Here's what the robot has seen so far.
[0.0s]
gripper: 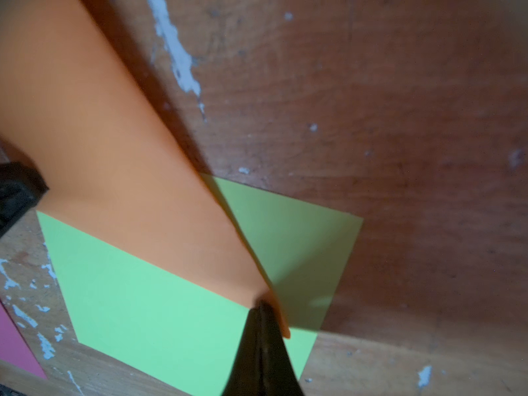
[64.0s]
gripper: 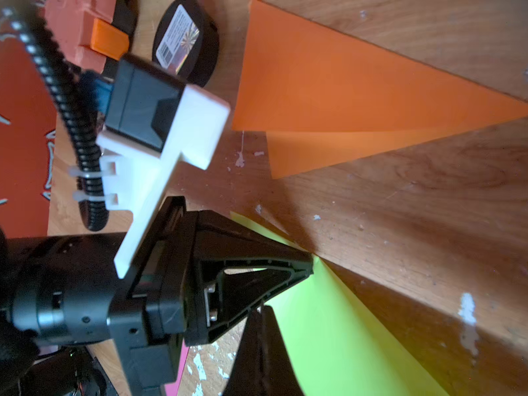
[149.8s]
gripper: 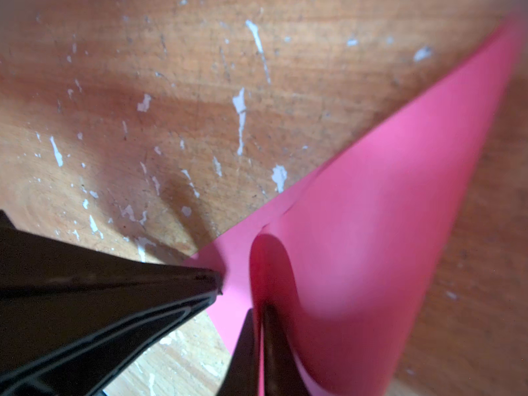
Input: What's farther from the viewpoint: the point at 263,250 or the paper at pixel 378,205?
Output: the point at 263,250
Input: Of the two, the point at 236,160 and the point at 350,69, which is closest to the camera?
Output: the point at 350,69
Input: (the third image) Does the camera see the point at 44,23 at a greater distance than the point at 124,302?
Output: yes
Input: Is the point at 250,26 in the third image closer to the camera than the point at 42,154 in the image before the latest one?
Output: yes
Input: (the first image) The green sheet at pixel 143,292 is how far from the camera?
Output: roughly 11.5 centimeters
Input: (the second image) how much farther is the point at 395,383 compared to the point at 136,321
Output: roughly 3.7 centimeters
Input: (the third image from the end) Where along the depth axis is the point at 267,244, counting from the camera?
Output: roughly 8.3 centimeters
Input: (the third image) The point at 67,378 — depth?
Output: roughly 8.2 centimeters
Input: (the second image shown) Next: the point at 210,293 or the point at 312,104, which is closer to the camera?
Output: the point at 210,293
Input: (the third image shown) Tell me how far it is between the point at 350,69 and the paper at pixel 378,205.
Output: roughly 3.7 centimeters
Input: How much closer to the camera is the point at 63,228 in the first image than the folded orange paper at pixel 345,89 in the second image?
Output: 3.6 centimeters
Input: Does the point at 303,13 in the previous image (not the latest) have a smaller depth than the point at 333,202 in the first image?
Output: no
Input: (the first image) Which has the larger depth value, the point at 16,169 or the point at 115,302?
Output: the point at 115,302
